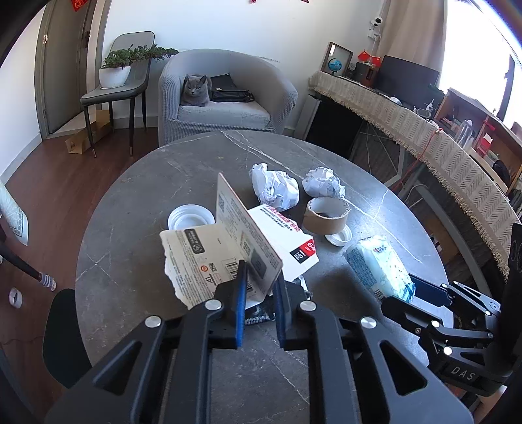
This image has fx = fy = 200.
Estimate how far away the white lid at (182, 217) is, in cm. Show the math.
Real size ≈ 4.0 cm
Opposite edges: (167, 220), (211, 212)
Apparent size = √((211 − 167)² + (220 − 212)²) = 45 px
Distance from the camera = focal length × real size / apparent size = 200 × 4.0 / 45 = 17.8 cm
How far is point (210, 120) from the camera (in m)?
0.891
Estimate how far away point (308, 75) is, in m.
1.318
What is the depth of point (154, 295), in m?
0.121
